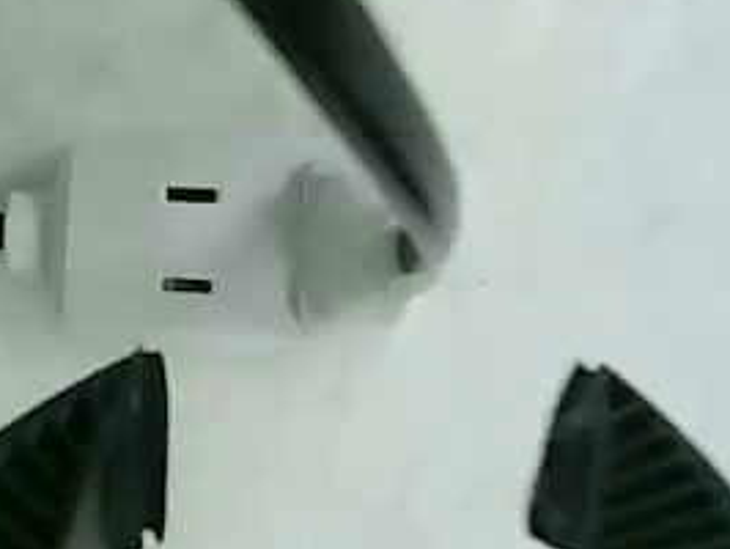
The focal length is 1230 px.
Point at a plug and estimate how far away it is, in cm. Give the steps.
Location: (220, 240)
Endpoints: (210, 343), (222, 137)
Size in pixels = sqrt((222 - 210)^2 + (343 - 137)^2) = 206 px
Real size: about 2.8 cm
Depth = focal length * real size / size in pixels = 1230 * 2.8 / 206 = 16.7 cm
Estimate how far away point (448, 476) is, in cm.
18.4
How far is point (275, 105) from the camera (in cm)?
18.2
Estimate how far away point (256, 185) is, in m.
0.163
